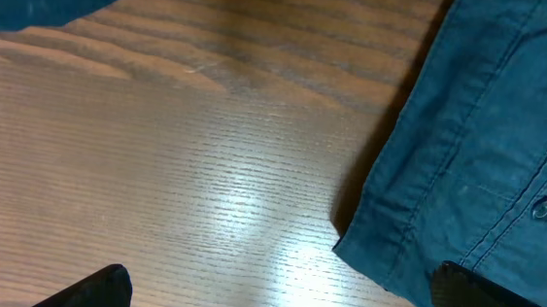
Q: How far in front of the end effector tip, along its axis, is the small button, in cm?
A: 10.0cm.
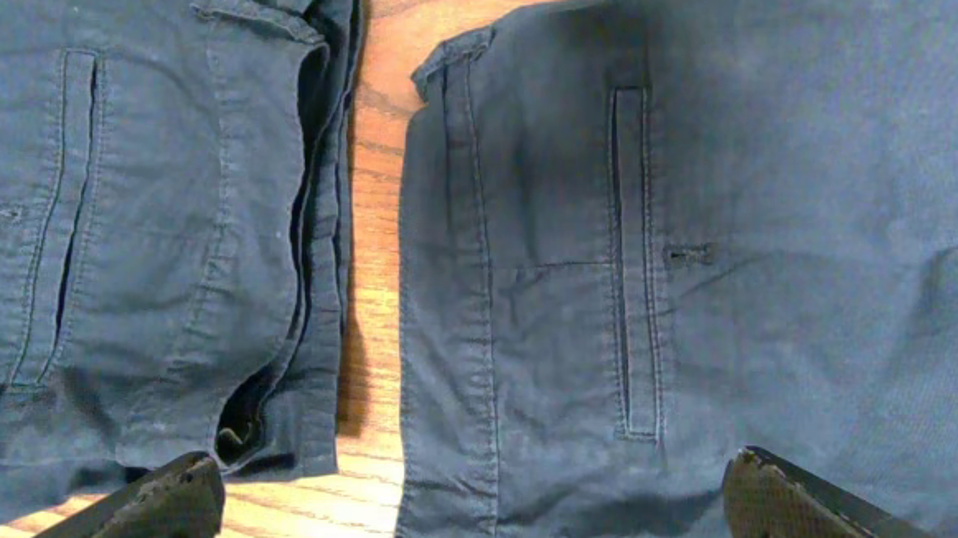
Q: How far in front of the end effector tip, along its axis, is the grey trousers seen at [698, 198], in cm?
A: 15.5cm.
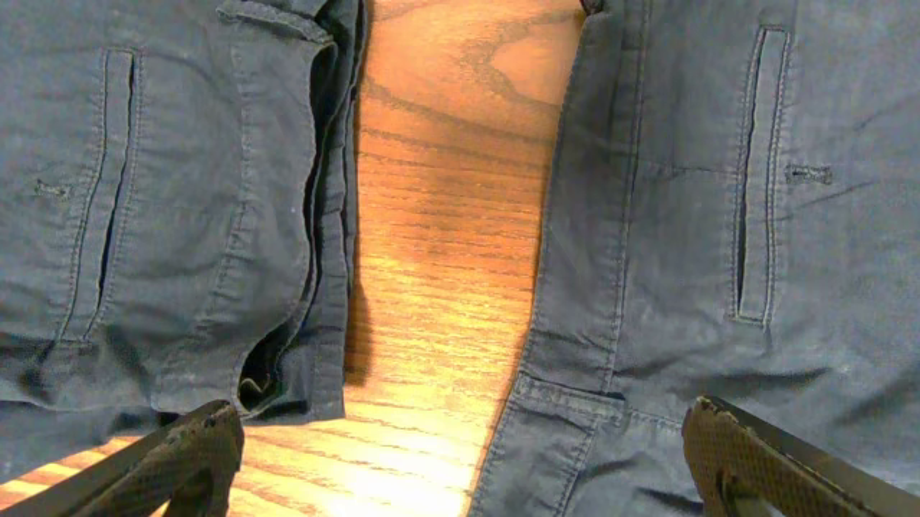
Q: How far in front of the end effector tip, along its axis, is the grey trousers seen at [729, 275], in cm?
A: 12.7cm.
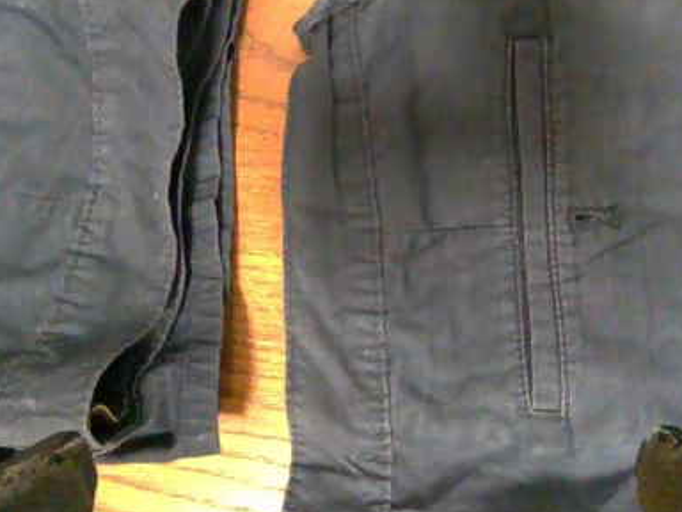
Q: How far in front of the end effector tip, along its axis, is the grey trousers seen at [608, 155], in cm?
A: 15.5cm.
